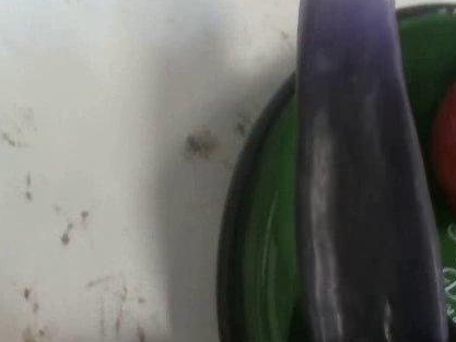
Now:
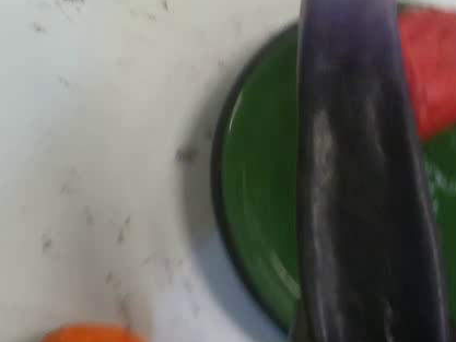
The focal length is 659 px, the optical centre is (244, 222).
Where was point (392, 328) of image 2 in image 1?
moved
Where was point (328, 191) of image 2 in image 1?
moved
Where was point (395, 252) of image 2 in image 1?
moved
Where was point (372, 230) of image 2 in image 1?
moved
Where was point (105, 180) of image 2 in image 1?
[71, 146]
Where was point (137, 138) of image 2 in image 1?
[137, 100]
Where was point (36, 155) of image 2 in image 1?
out of view
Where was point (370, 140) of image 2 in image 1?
moved
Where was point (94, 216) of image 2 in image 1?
[37, 193]
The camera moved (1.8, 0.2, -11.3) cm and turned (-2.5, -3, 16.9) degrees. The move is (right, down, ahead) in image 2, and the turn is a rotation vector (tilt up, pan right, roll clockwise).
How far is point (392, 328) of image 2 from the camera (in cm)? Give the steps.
Match in image 1: it moved, so can't triangulate
Estimated depth ~ 14.7 cm
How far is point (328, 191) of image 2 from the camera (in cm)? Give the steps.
Match in image 1: it moved, so can't triangulate
Estimated depth ~ 15.4 cm
